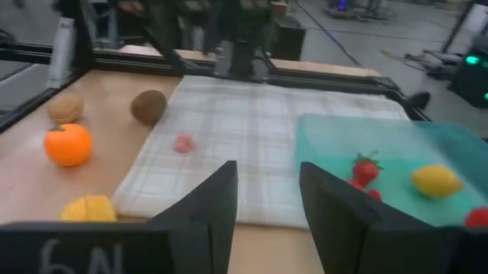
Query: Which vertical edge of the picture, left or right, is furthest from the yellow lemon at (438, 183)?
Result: Left
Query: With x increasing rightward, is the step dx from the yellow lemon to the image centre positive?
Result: No
